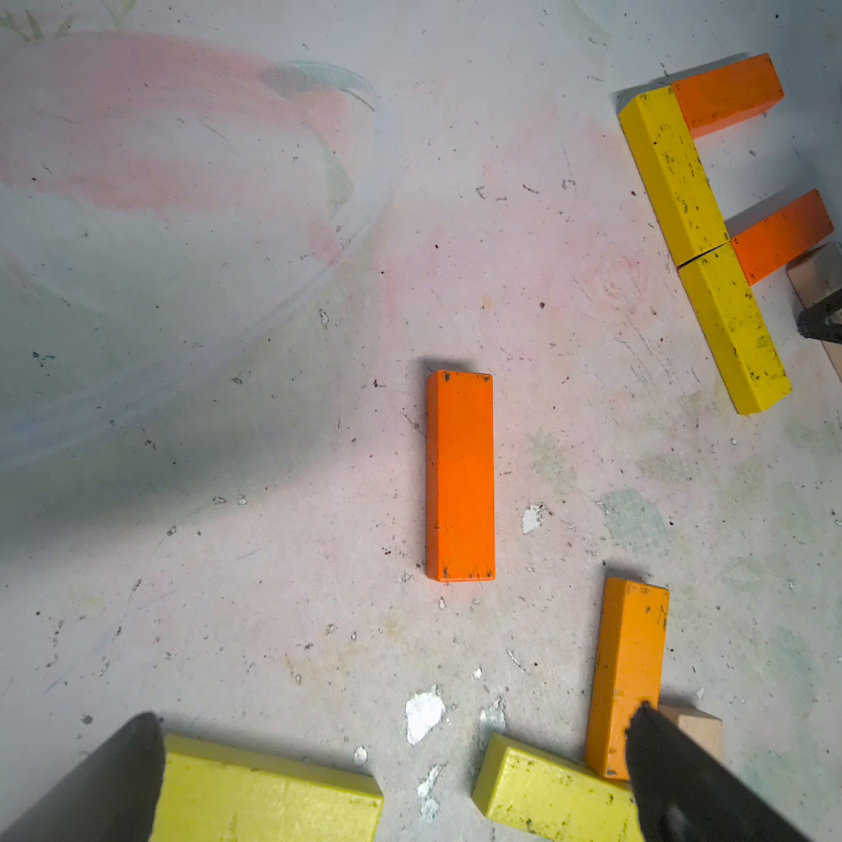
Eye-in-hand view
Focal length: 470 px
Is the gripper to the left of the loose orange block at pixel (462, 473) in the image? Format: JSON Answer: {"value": true}
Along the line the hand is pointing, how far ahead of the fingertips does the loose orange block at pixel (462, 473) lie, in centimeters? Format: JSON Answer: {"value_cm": 12}
